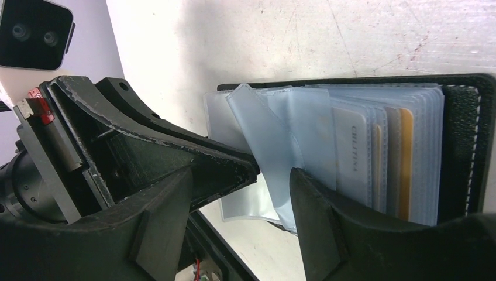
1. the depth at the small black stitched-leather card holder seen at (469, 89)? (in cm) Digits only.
7.8
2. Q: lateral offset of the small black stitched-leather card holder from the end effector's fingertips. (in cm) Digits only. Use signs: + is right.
7.3
